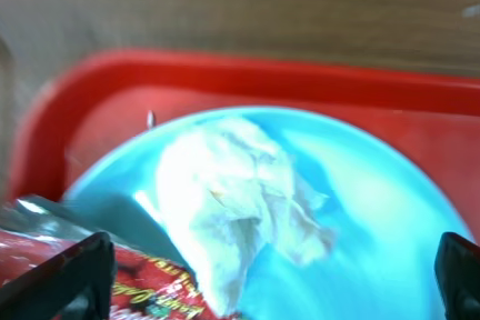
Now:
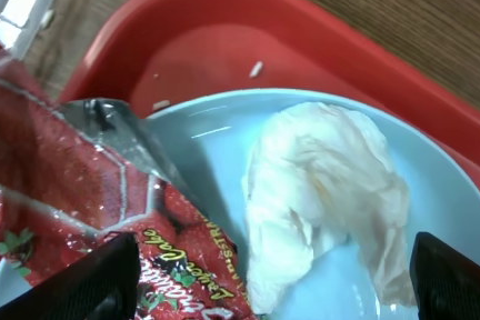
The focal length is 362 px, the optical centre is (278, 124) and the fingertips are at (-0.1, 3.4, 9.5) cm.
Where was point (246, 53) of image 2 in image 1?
[136, 109]
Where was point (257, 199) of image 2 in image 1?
[172, 222]
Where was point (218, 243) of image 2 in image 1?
[168, 272]
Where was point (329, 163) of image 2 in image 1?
[210, 171]
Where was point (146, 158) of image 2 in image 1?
[73, 229]
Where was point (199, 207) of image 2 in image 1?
[136, 248]
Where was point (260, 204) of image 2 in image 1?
[176, 225]
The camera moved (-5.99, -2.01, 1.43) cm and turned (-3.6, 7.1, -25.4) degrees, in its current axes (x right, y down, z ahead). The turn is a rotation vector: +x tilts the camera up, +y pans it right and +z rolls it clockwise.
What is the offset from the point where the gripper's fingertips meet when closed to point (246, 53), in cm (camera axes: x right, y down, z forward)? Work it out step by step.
Match in image 1: (136, 109)
Lens distortion: small
Without the rotation = (136, 109) rotated by (3.6, -7.1, 25.4) degrees = (108, 12)
Parallax in x = 108 − 246 = -138 px
Pixels from centre = 108 − 278 = -170 px
Depth = (focal length × move right − pixels from centre × move ahead) ÷ parallax = (362 × (-5.99) − (-170) × 1.43) ÷ (-138) = (-2168.38 − (-243.1)) ÷ (-138) = -1925.28 ÷ (-138) = 14.0 cm
Right of the camera = (x − centre x) × depth ÷ focal length = (246 − 278) × 14.0 ÷ 362 = -1.2 cm
Down from the camera = (y − centre y) × depth ÷ focal length = (53 − 124) × 14.0 ÷ 362 = -2.7 cm
From the fingertips = (right, down, depth) − fingertips = (-1.2, -2.7, 14.0) − (-0.1, 3.4, 9.5) = (-1.1, -6.1, 4.5) cm
Would closing now pinch that exact spot? no
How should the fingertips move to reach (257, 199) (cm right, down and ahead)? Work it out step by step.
Match in image 1: (172, 222)
Lens distortion: small
Without the rotation = (172, 222) rotated by (3.6, -7.1, 25.4) degrees = (95, 136)
Parallax in x = 95 − 257 = -162 px
Pixels from centre = 95 − 278 = -183 px
Depth = (focal length × move right − pixels from centre × move ahead) ÷ parallax = (362 × (-5.99) − (-183) × 1.43) ÷ (-162) = (-2168.38 − (-261.69)) ÷ (-162) = -1906.69 ÷ (-162) = 11.8 cm
Right of the camera = (x − centre x) × depth ÷ focal length = (257 − 278) × 11.8 ÷ 362 = -0.7 cm
Down from the camera = (y − centre y) × depth ÷ focal length = (199 − 124) × 11.8 ÷ 362 = 2.4 cm
From the fingertips = (right, down, depth) − fingertips = (-0.7, 2.4, 11.8) − (-0.1, 3.4, 9.5) = (-0.6, -1.0, 2.3) cm
Would closing now pinch that exact spot? no
